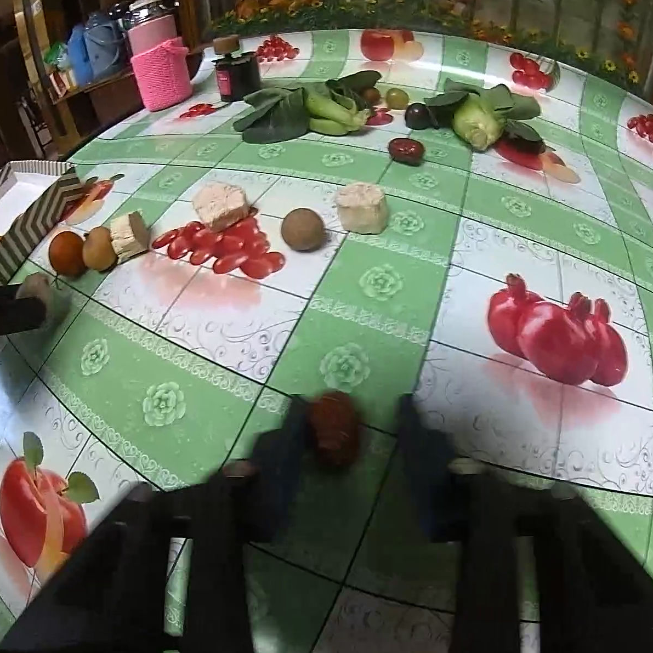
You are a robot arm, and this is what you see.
If someone named the wrong side of the beige rough chunk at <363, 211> for the small tan round fruit at <98, 253> from the camera's view, which side would a correction say: left or right?
Answer:
left
Would moving the small tan round fruit at <98, 253> a bit to the right, as the camera sees it, bring it sideways closer to the beige rough chunk?
Answer:
yes
